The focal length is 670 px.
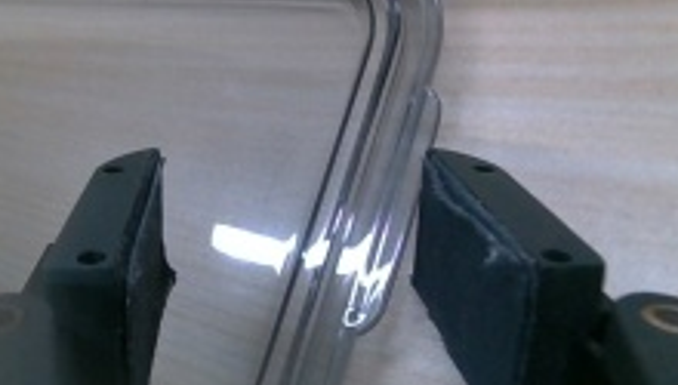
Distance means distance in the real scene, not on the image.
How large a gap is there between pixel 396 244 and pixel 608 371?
0.164ft

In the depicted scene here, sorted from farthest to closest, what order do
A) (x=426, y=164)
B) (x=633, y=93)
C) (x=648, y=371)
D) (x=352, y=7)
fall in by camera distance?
(x=352, y=7)
(x=633, y=93)
(x=426, y=164)
(x=648, y=371)

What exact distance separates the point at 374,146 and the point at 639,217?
4.3cm

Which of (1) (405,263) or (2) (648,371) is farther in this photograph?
(1) (405,263)

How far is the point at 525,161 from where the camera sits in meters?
0.116

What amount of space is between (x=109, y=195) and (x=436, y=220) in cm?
4.3

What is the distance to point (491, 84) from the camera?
12.3cm

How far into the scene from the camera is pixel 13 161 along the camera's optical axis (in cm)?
15.5

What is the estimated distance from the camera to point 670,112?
0.365 feet

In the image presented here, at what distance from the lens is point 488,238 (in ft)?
0.260

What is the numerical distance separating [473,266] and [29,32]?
144 millimetres

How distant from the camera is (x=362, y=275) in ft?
0.382

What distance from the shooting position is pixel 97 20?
0.164m

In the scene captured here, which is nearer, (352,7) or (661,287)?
(661,287)

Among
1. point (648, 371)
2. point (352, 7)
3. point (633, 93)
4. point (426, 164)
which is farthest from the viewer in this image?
point (352, 7)

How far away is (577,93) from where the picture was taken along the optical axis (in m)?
0.117

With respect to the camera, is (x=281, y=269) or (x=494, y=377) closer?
(x=494, y=377)

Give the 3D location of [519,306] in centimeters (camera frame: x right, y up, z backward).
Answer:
(1.8, -1.2, -7.4)

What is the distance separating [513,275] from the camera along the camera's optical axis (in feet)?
0.246

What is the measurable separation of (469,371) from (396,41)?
68 millimetres

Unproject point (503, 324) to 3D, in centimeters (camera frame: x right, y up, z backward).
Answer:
(1.7, -1.4, -7.7)

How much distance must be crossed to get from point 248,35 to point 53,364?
0.332ft

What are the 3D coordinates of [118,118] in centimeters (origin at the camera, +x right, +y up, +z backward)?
(-5.1, 1.7, -14.9)
